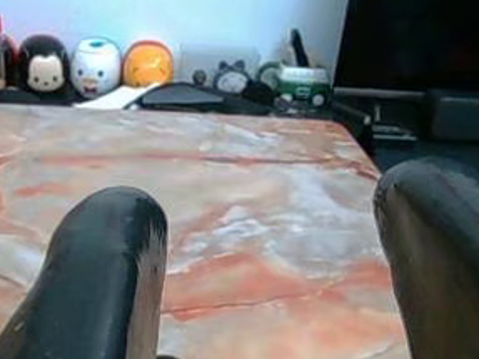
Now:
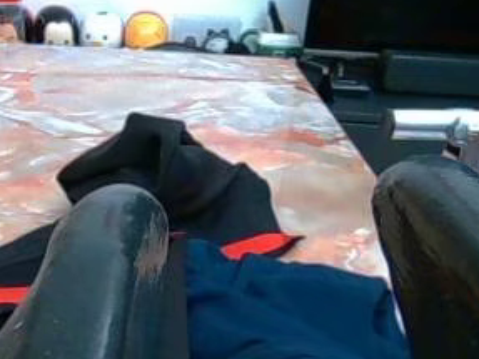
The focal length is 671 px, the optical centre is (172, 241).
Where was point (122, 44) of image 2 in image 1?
[120, 83]
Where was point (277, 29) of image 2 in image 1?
[301, 62]
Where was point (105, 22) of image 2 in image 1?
[101, 55]
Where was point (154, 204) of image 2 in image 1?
on the gripper
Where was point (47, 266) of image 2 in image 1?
on the gripper
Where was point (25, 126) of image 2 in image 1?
out of view
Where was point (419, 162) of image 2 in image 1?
on the gripper
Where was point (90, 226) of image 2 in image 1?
on the gripper
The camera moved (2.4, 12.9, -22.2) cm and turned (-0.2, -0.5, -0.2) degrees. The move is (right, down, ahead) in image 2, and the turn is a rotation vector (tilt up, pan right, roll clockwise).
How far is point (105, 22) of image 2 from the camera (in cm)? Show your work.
Same point in image 1: (101, 55)
Lens distortion: small
Corrected for the turn = (101, 55) rotated by (0.2, 0.5, 0.2) degrees = (108, 52)
Parallax in y = 52 - 22 = 30 px
Pixels from centre = 52 - 241 = -189 px
Depth = (focal length * move down - pixels from centre * move ahead) / parallax = (671 * 12.9 - (-189) * (-22.2)) / 30 = (8655.9 - 4195.8) / 30 = 4460.1 / 30 = 148.7 cm
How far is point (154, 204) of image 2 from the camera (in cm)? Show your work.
Same point in image 1: it moves with the camera, so can't triangulate
Depth ≈ 9.5 cm
